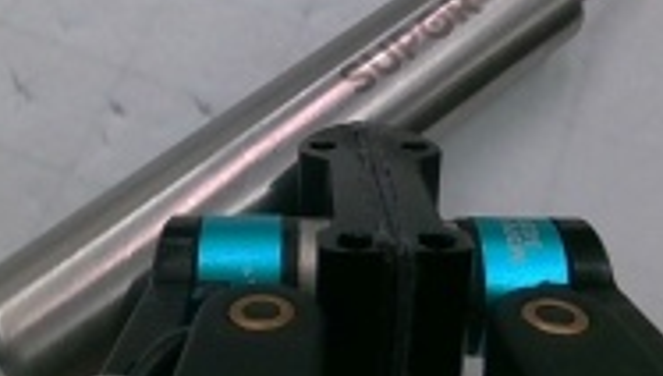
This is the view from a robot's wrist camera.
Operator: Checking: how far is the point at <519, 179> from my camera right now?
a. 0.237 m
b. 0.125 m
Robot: b
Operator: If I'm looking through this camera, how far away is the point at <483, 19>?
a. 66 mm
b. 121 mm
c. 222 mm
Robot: b
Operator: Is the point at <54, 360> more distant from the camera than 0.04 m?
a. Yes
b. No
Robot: a
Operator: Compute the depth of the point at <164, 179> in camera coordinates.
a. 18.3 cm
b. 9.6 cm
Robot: b
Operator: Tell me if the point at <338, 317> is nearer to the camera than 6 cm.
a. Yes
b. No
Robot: b
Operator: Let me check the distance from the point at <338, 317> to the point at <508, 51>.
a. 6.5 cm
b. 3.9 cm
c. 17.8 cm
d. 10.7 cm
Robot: a
